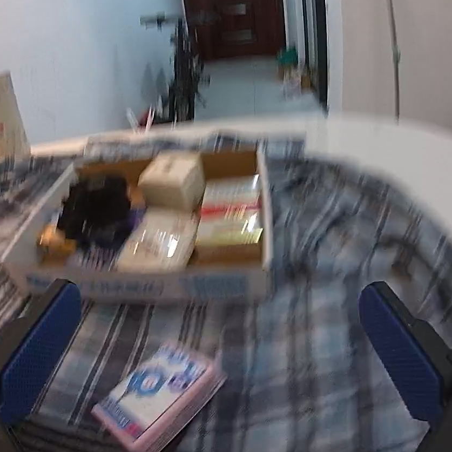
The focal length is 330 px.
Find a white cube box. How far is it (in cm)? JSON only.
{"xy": [171, 180], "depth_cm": 32.4}
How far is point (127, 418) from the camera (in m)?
0.148
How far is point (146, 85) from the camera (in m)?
2.435
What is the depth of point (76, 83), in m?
1.450
